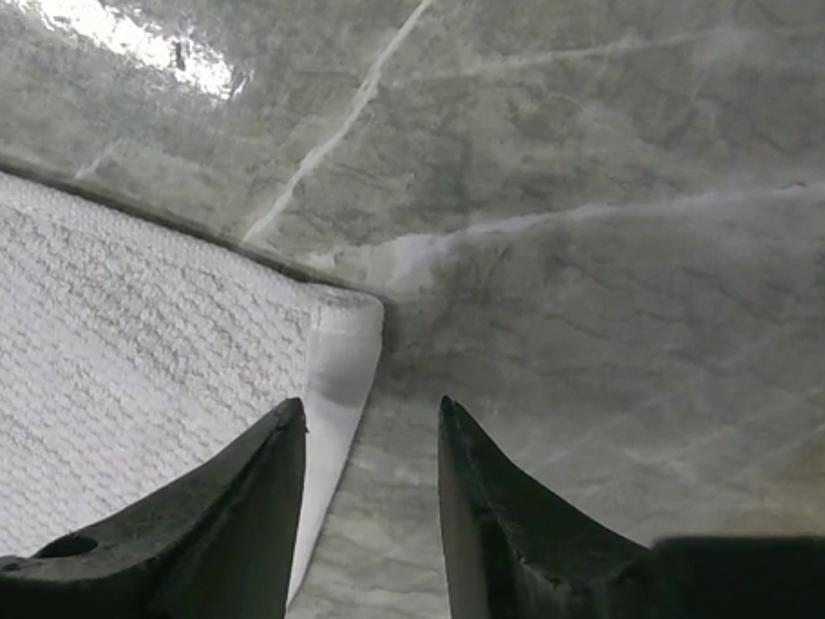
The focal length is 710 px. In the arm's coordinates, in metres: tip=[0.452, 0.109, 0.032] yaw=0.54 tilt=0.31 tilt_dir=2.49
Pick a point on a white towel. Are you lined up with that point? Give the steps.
White towel: at (24, 352)
Going straight down, the gripper lands at: (378, 377)
Error right in the picture ≈ -0.086 m
Error up in the picture ≈ 0.000 m
Picture right, in the arm's axes = (cos(yaw), sin(yaw)) = (cos(0.54), sin(0.54)) = (0.858, 0.514)
Picture up, in the arm's axes = (-sin(yaw), cos(yaw)) = (-0.514, 0.858)
Move = error right × picture right + error up × picture up = -0.086 × (0.858, 0.514) + 0.000 × (-0.514, 0.858) = (-0.074, -0.044) m
Target = tip + move = (0.452, 0.109) + (-0.074, -0.044) = (0.378, 0.065) m
Distance to move = √((-0.074)² + (-0.044)²) = 0.086 m
Lined up (within 0.02 m)? 0.086 ≥ 0.02, so no
